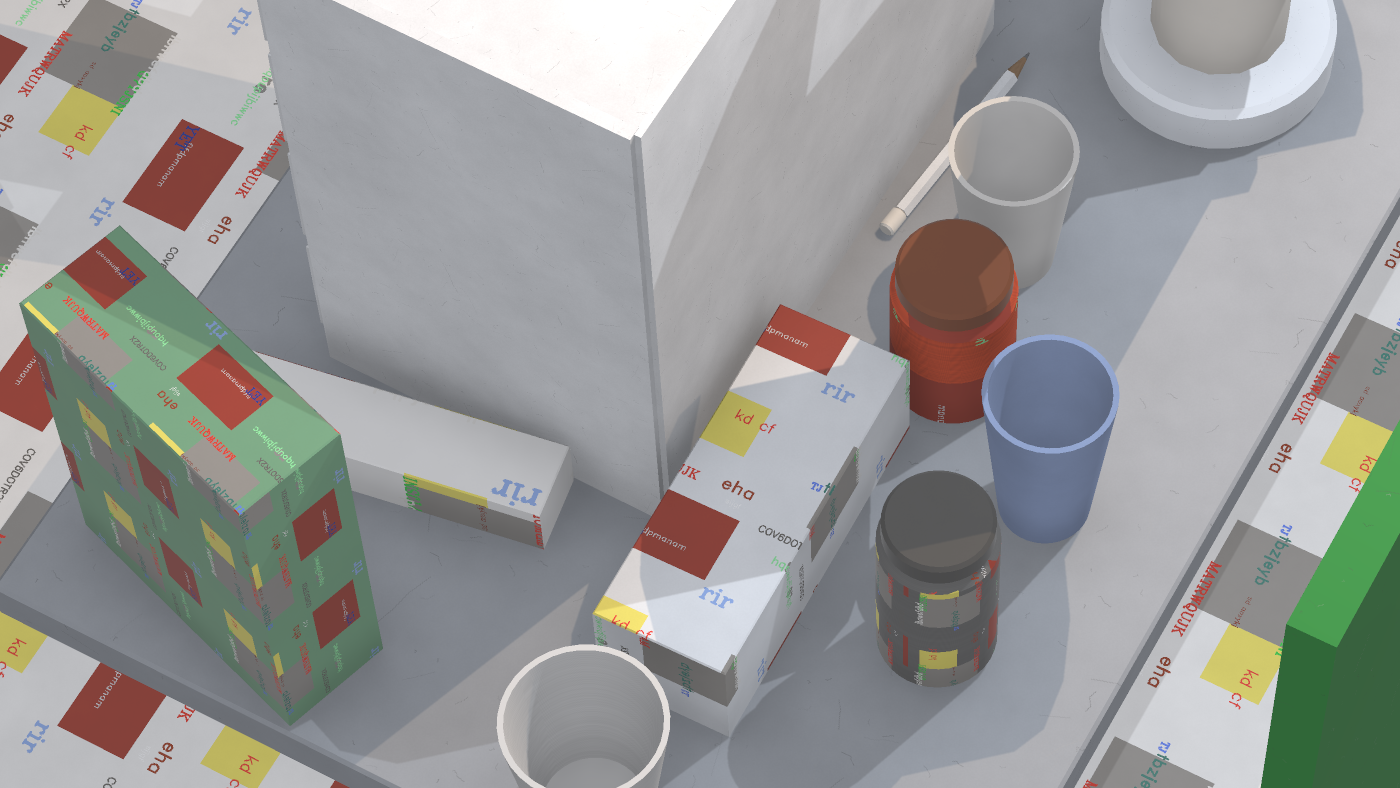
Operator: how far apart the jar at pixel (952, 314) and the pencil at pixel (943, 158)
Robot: roughly 18 centimetres
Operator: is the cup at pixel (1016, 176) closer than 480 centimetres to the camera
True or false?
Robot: true
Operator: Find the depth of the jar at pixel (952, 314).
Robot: roughly 236 centimetres
